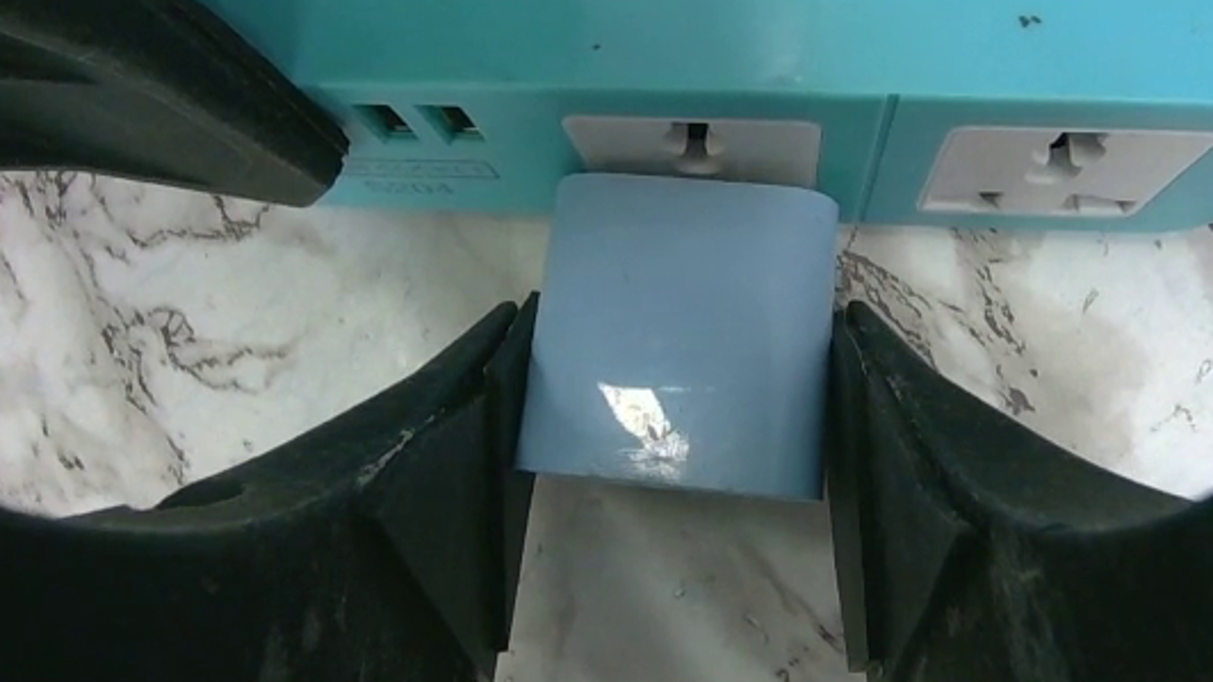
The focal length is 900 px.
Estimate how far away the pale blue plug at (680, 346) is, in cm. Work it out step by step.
Actual span ≈ 4.0 cm
Edge pixels: (667, 486), (696, 181)
Apparent span = √((696 − 667)² + (486 − 181)²) = 306 px
Depth = focal length × actual span / apparent span = 900 × 4.0 / 306 = 11.8 cm
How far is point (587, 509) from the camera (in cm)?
15.2
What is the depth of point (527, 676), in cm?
14.9
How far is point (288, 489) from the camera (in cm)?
7.5
